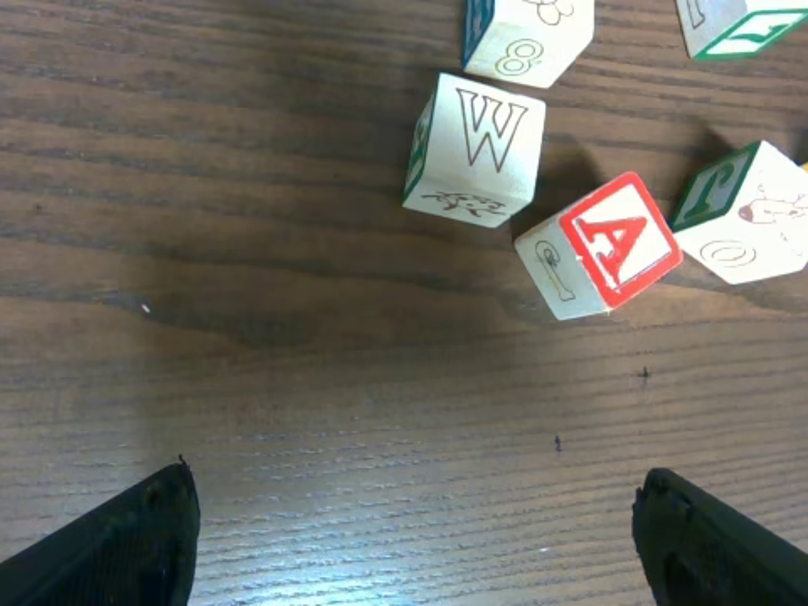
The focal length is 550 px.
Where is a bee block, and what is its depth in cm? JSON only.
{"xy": [527, 36], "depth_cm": 15.5}
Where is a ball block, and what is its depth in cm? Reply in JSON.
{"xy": [753, 211], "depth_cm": 16.1}
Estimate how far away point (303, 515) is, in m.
0.15
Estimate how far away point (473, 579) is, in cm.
16.0
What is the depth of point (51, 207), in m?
0.15
